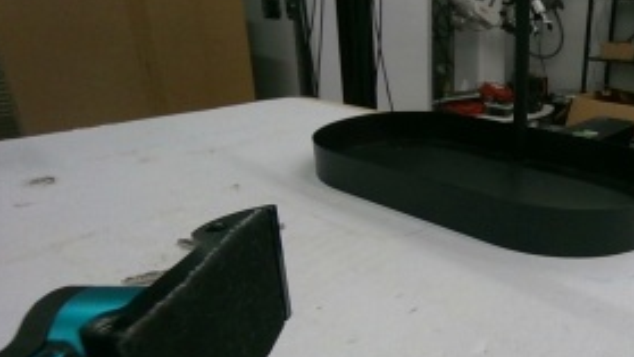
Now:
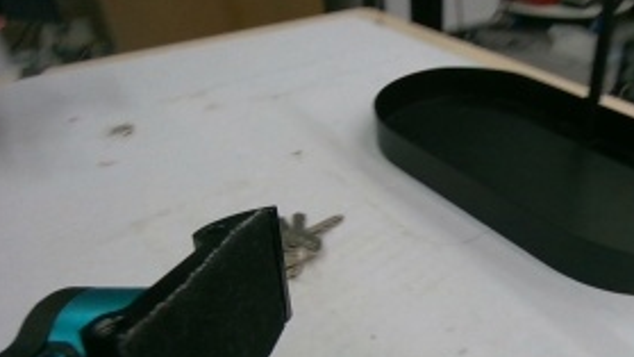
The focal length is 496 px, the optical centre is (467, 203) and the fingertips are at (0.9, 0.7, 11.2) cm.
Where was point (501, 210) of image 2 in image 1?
[443, 200]
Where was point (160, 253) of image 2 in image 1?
[81, 266]
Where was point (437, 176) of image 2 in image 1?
[379, 184]
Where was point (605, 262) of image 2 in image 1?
[549, 226]
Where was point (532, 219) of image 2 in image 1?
[474, 200]
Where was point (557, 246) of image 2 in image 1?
[502, 222]
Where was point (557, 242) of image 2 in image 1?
[500, 216]
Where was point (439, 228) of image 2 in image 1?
[383, 227]
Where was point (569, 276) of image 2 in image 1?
[515, 249]
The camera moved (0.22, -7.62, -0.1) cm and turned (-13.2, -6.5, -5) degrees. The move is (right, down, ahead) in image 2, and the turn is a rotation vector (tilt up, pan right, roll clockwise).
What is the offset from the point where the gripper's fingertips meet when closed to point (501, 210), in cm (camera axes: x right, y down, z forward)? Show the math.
Same point in image 1: (443, 200)
Lens distortion: small
With the camera's turn undone = (443, 200) rotated by (13.2, 6.5, 5) degrees = (505, 84)
Disparity in y = 84 - 210 = -126 px
Pixels from centre = 84 - 203 = -119 px
Depth = (focal length × move down - pixels from centre × move ahead) / disparity = (496 × (-7.62) - (-119) × (-0.1)) / (-126) = (-3779.52 - 11.9) / (-126) = -3791.42 / (-126) = 30.1 cm
Right of the camera = (x - centre x) × depth / focal length = (501 - 467) × 30.1 / 496 = 2.1 cm
Down from the camera = (y - centre y) × depth / focal length = (210 - 203) × 30.1 / 496 = 0.4 cm
From the fingertips = (right, down, depth) - fingertips = (2.1, 0.4, 30.1) - (0.9, 0.7, 11.2) = (1.2, -0.3, 18.9) cm
Would the fingertips close on that exact spot? no
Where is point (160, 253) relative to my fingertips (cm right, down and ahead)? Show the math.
Same point in image 1: (81, 266)
Lens distortion: small
With the camera's turn undone = (81, 266) rotated by (13.2, 6.5, 5) degrees = (164, 122)
Disparity in y = 122 - 253 = -131 px
Pixels from centre = 122 - 203 = -81 px
Depth = (focal length × move down - pixels from centre × move ahead) / disparity = (496 × (-7.62) - (-81) × (-0.1)) / (-131) = (-3779.52 - 8.1) / (-131) = -3787.62 / (-131) = 28.9 cm
Right of the camera ≈ -18.1 cm
Down from the camera ≈ 2.9 cm
From the fingertips = (right, down, depth) - fingertips = (-18.1, 2.9, 28.9) - (0.9, 0.7, 11.2) = (-19.0, 2.2, 17.7) cm
Would the fingertips close on that exact spot? no
